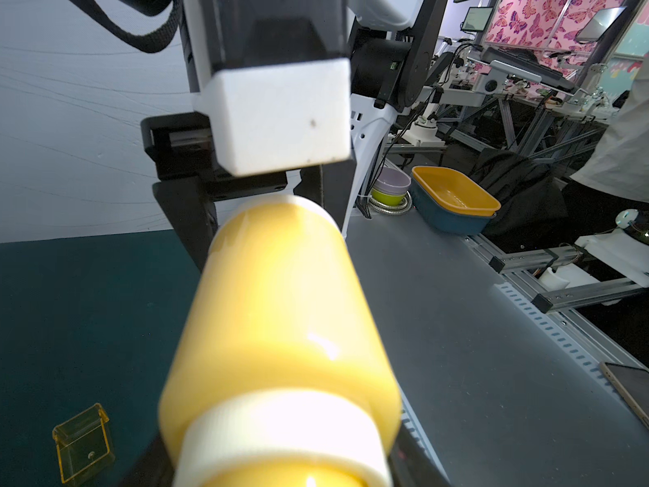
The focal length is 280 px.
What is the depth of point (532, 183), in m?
1.037
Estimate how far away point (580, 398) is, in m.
0.425
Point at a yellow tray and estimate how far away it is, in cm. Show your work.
Pixel: (449, 186)
Edges: (421, 166), (486, 216)
Size in the image = √((486 − 421)² + (216 − 166)²) = 82 px
Physical size ≈ 23.6 cm
Distance from the camera = focal length × physical size ÷ size in the image = 280 × 23.6 ÷ 82 = 80.6 cm
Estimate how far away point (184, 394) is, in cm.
6.2
